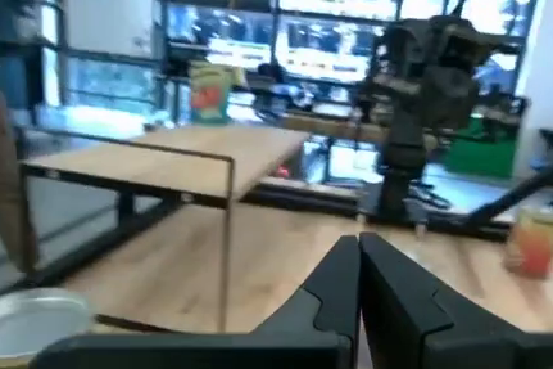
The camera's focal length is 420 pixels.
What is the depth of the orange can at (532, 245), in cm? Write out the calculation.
True span ≈ 10.5 cm
Endpoints: (525, 276), (543, 207)
Span in the image = √((543 − 525)² + (276 − 207)²) = 71 px
Distance from the camera = focal length × true span ÷ span in the image = 420 × 10.5 ÷ 71 = 62.1 cm
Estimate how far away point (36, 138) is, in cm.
359.5
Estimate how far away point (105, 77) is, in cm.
449.0
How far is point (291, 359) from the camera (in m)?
0.04
